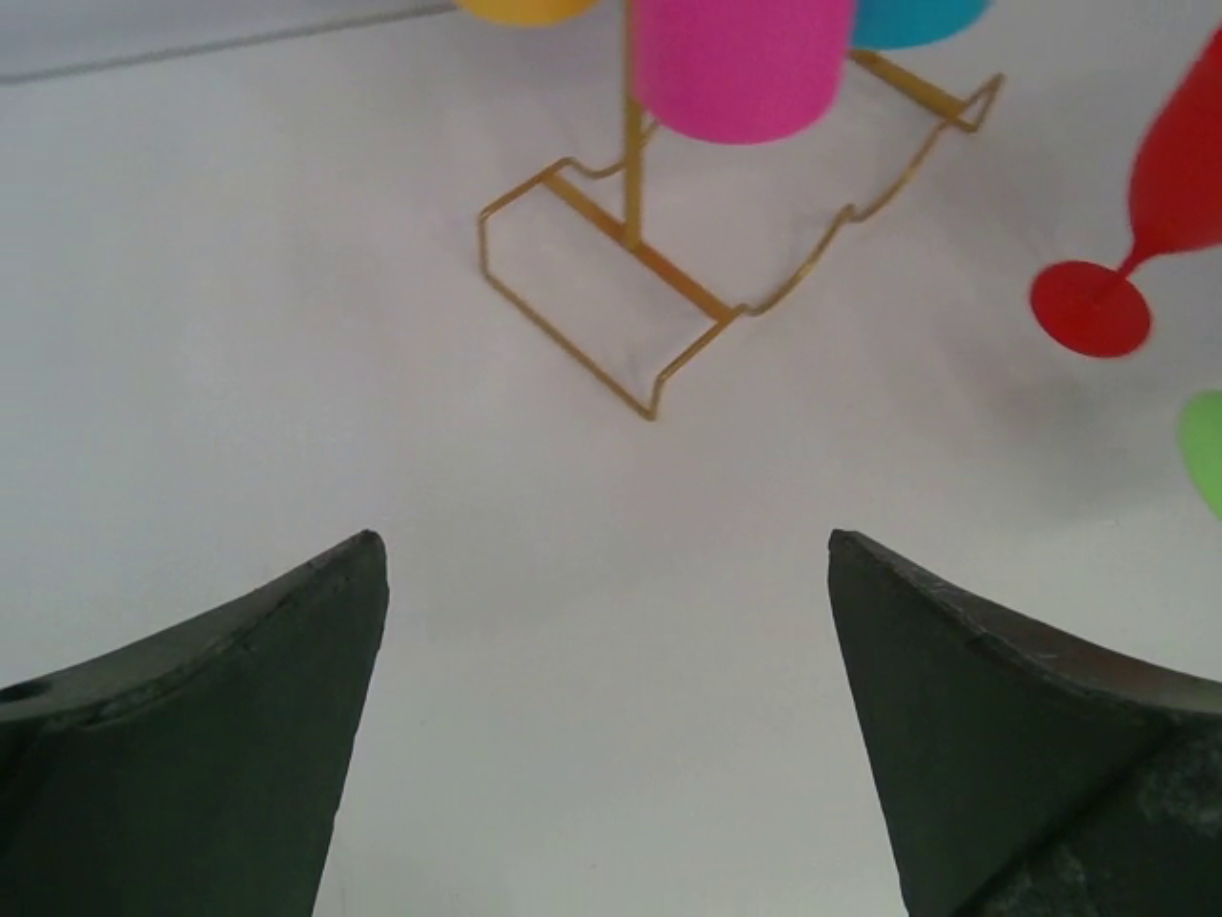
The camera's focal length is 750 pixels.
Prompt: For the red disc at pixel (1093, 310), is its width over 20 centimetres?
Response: No

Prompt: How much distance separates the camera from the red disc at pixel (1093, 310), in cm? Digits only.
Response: 47

